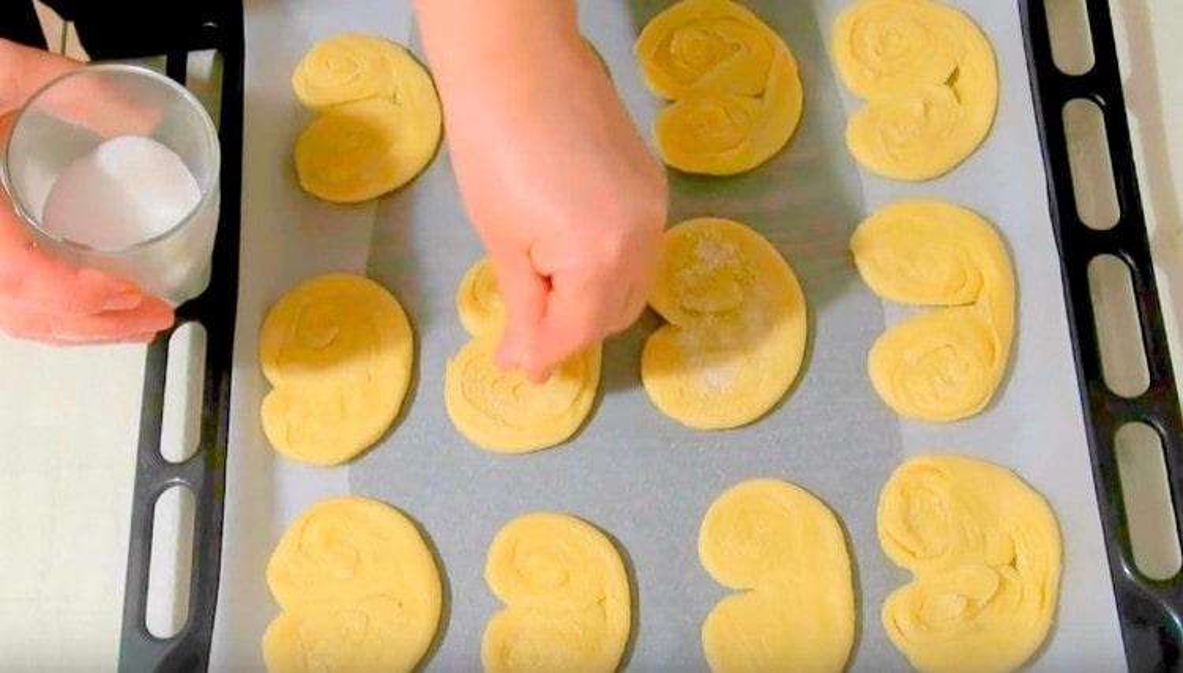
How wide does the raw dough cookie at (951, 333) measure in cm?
5.8

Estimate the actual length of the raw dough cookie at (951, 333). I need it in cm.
9.1

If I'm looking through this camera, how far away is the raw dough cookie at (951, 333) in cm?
82.3

